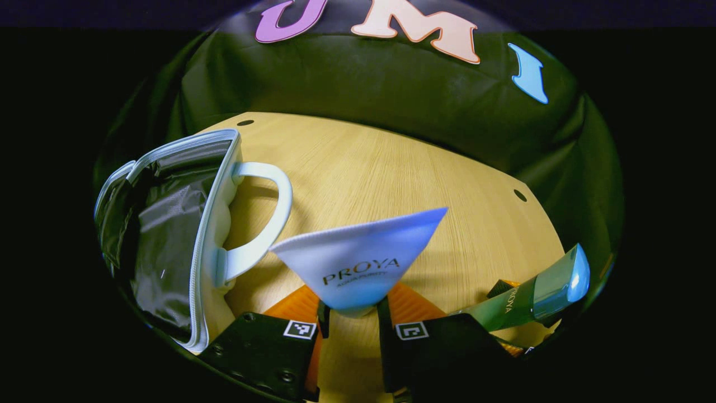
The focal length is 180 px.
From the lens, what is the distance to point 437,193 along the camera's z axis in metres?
0.278

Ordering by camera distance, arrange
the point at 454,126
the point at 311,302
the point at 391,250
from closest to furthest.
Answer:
the point at 391,250 < the point at 311,302 < the point at 454,126

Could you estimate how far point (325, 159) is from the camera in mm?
303

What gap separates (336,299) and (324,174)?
217 mm

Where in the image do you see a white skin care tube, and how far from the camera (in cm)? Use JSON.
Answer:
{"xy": [358, 260], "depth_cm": 6.7}

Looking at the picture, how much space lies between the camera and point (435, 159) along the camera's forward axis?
1.246ft

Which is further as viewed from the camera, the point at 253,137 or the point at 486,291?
the point at 253,137

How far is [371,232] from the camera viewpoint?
0.198ft

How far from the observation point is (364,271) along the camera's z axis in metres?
0.072

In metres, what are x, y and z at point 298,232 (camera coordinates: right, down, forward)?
(-0.064, 0.035, 0.182)

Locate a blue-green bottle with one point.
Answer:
[532,291]

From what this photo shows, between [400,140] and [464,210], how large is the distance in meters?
0.277

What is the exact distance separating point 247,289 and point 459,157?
1.818 feet

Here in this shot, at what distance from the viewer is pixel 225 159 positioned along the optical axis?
143 millimetres

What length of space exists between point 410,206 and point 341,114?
398 mm

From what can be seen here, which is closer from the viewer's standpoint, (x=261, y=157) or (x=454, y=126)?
(x=261, y=157)

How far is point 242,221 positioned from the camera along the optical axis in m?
0.176

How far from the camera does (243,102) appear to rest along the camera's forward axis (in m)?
0.482

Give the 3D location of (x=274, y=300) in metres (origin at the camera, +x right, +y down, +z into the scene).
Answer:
(-0.072, 0.094, 0.122)

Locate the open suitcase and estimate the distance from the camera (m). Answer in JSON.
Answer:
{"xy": [215, 224], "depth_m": 0.109}
